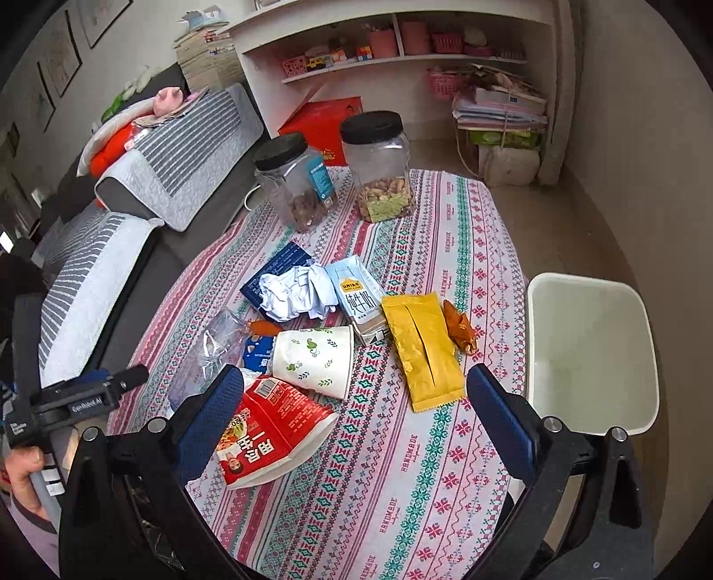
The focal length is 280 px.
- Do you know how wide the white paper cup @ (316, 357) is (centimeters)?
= 8.3
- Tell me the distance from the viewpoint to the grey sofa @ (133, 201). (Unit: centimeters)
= 55.6
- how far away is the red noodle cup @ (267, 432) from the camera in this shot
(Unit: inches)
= 9.9
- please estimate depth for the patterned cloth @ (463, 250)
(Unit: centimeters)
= 37.2
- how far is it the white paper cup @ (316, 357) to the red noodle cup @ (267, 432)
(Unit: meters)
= 0.100
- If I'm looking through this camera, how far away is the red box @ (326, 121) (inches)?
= 32.5
